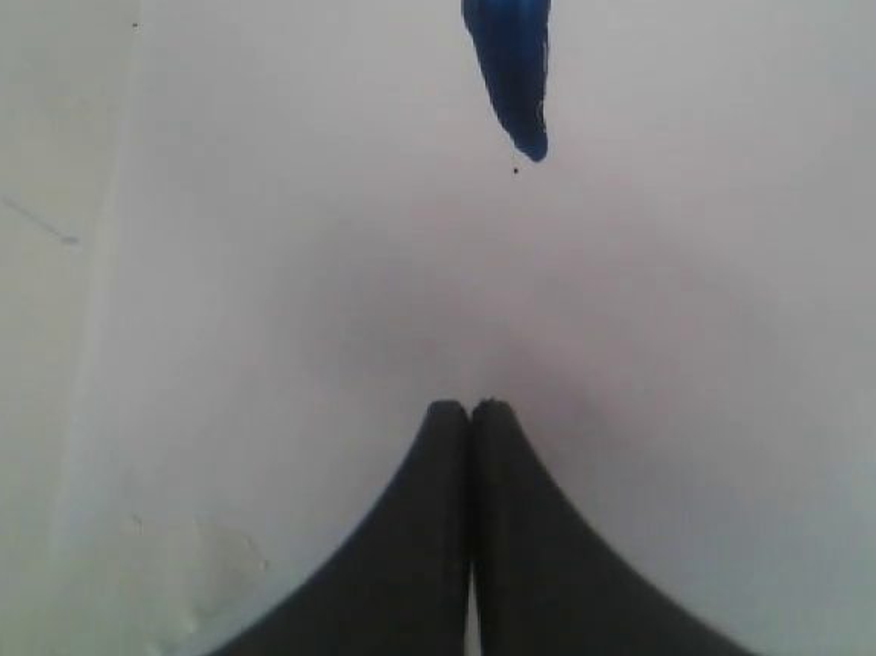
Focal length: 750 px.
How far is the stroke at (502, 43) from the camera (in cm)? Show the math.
True span ~ 1.7 cm
Edge pixels: (473, 43), (548, 43)
Span in the image = 548 - 473 = 75 px
Distance from the camera = focal length * true span / span in the image = 750 * 1.7 / 75 = 17.0 cm
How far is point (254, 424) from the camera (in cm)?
12.6
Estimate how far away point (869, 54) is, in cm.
18.1
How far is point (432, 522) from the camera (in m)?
0.081
